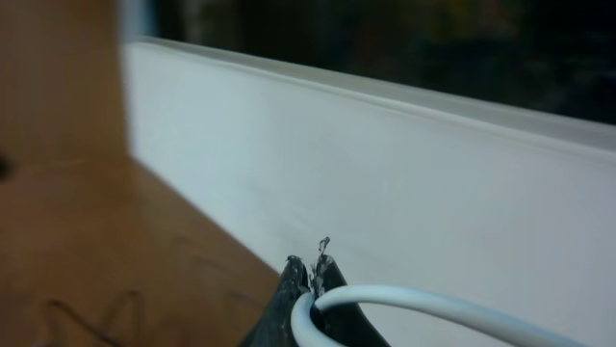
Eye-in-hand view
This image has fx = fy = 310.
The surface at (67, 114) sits 875mm from the camera.
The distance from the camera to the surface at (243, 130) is 591mm.
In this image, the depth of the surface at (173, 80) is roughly 741mm.
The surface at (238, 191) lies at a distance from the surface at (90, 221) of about 339mm.
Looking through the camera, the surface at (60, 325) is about 444mm away.
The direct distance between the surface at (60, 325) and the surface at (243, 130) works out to 407mm.
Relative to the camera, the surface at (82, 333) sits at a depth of 436mm.
